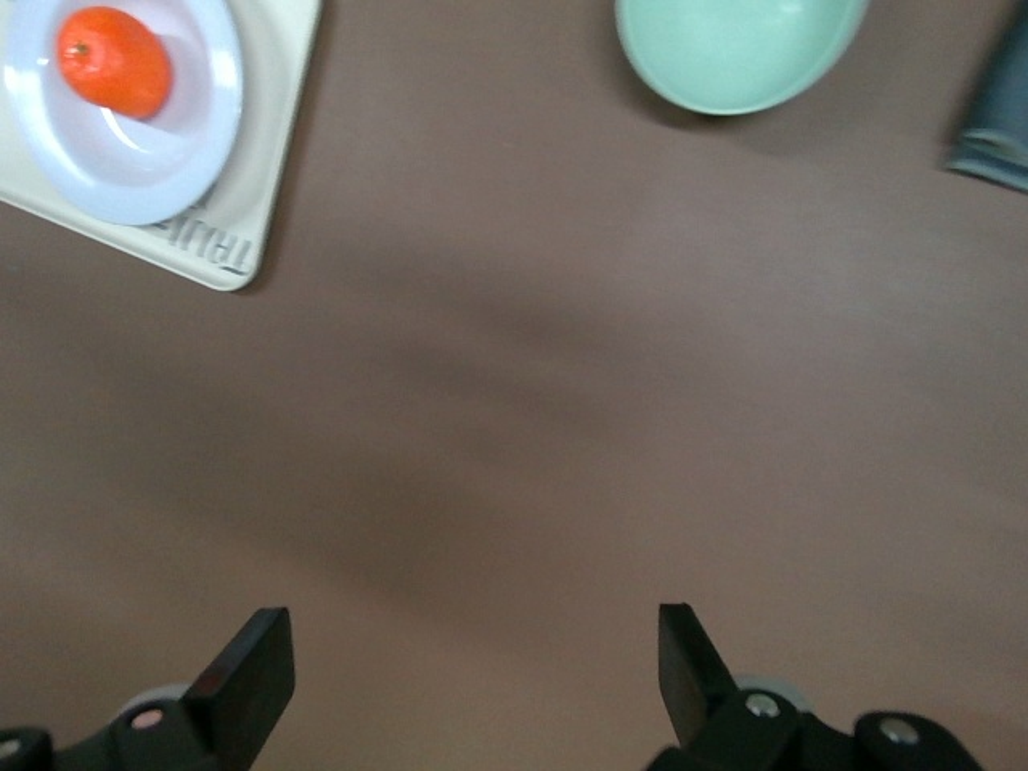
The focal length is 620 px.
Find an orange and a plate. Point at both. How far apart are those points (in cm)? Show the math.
Orange: at (113, 60), depth ≈ 46.0 cm
Plate: at (718, 57), depth ≈ 40.3 cm
Offset in the image plane ≈ 43.4 cm
Depth offset = 46.0 - 40.3 = 5.7 cm
Total distance = √(offset in the image plane² + depth offset²) = √(43.4² + 5.7²) = 43.8 cm
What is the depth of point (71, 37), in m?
0.46
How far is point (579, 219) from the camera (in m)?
0.45
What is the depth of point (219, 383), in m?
0.55
